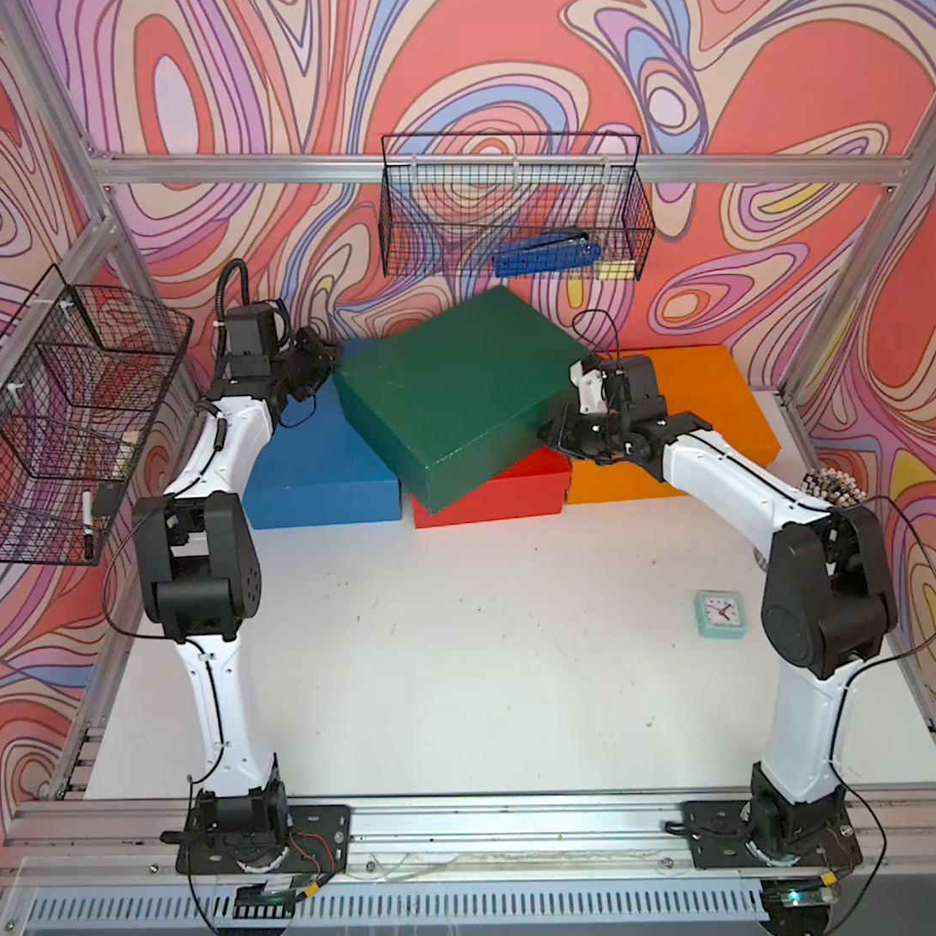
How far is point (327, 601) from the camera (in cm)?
96.3
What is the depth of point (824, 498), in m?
0.846
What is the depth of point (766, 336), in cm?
118.3
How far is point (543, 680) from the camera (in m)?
0.883
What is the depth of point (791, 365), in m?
1.227
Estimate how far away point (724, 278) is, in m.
1.076
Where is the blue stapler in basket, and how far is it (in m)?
(551, 252), 0.831 m
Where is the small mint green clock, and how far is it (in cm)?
(720, 619), 91.1 cm
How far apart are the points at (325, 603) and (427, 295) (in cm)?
55.1
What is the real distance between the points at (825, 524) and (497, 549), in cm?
53.9
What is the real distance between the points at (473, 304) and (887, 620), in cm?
78.1
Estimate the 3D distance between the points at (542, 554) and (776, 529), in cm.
50.3
